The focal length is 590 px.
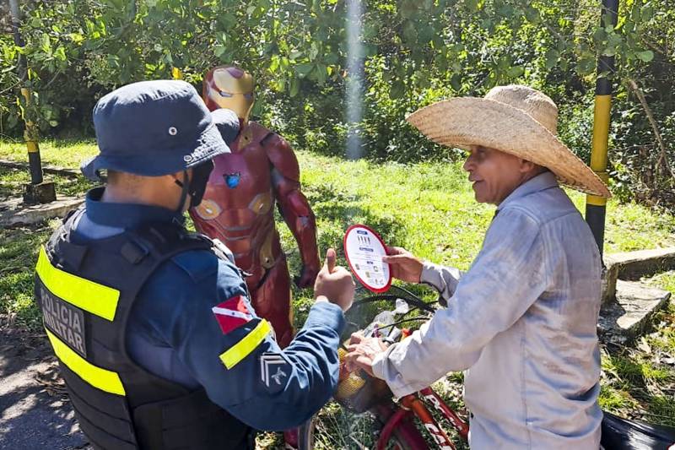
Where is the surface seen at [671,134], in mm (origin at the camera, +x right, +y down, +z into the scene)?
(4372, -1183, 7746)

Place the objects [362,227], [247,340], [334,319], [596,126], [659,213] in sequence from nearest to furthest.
[247,340]
[334,319]
[362,227]
[596,126]
[659,213]

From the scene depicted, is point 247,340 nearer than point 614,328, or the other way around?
point 247,340

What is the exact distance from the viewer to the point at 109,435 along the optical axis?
4.66 ft

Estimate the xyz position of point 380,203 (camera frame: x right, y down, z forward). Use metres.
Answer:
(0.56, -0.27, 7.59)

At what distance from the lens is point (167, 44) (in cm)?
279

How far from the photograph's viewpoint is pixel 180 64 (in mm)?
2906

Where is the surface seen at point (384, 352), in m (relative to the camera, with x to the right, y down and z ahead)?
(0.13, 0.36, 1.67)

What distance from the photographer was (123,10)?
8.92ft

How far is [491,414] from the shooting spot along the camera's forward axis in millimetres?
1609

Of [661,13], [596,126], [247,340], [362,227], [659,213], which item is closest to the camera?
[247,340]

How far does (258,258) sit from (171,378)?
1.53m

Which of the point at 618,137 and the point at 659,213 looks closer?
the point at 659,213

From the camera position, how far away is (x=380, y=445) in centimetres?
221

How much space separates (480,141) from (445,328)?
51 cm

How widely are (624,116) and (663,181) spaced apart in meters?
1.41

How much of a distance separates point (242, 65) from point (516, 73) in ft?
4.86

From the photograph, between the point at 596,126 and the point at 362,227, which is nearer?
the point at 362,227

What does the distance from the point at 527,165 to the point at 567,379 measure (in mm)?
575

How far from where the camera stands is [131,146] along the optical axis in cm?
131

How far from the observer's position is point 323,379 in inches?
53.7

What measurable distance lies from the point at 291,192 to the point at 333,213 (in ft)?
14.3

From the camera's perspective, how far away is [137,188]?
1.35 metres
